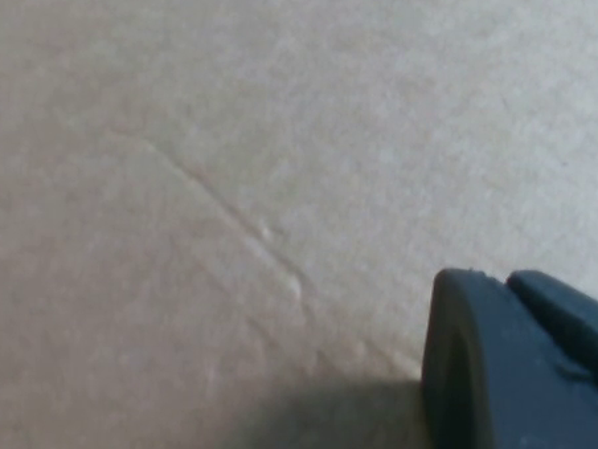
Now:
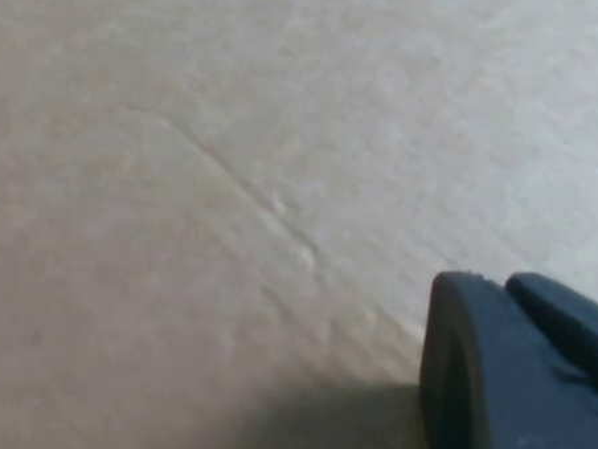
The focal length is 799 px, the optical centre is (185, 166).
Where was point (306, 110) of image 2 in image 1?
[295, 133]
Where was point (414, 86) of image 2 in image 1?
[407, 108]
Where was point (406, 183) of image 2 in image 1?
[398, 208]
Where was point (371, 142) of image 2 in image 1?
[362, 166]
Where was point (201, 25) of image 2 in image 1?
[189, 47]
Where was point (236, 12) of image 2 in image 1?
[225, 33]
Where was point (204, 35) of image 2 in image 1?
[192, 56]
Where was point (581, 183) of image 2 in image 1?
[579, 207]
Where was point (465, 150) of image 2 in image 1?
[458, 174]
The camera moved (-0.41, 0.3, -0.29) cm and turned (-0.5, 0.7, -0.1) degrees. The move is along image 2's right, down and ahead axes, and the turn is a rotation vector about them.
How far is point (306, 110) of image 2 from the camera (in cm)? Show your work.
In image 1: (295, 133)
Lens distortion: small
With the camera's turn undone = (295, 133) rotated by (0.5, -0.7, 0.1) degrees = (285, 126)
Disparity in x = 285 − 306 = -21 px
Pixels from centre = 285 − 185 = 100 px
Depth = (focal length × move right − pixels from centre × move ahead) / disparity = (799 × (-0.41) − 100 × (-0.29)) / (-21) = (-327.59 − (-29)) / (-21) = -298.59 / (-21) = 14.2 cm
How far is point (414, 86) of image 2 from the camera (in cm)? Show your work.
In image 1: (407, 108)
Lens distortion: small
With the camera's turn undone = (407, 108) rotated by (0.5, -0.7, 0.1) degrees = (397, 102)
Disparity in x = 397 − 414 = -17 px
Pixels from centre = 397 − 185 = 212 px
Depth = (focal length × move right − pixels from centre × move ahead) / disparity = (799 × (-0.41) − 212 × (-0.29)) / (-17) = (-327.59 − (-61.48)) / (-17) = -266.11 / (-17) = 15.7 cm
